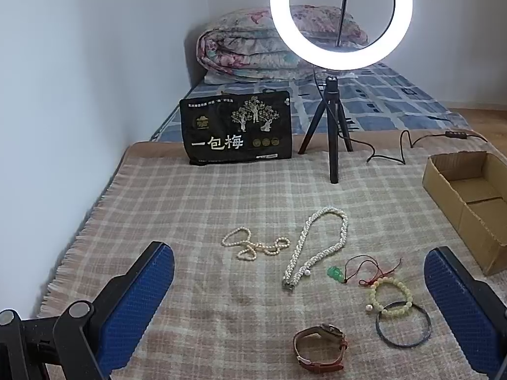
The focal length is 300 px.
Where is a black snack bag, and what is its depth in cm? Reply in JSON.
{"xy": [225, 128], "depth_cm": 62.2}
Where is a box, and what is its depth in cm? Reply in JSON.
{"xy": [504, 221], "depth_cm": 44.6}
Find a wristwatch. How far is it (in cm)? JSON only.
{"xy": [329, 332], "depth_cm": 29.6}
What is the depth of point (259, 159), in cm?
65.5
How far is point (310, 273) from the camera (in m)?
0.39
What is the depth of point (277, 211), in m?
0.51
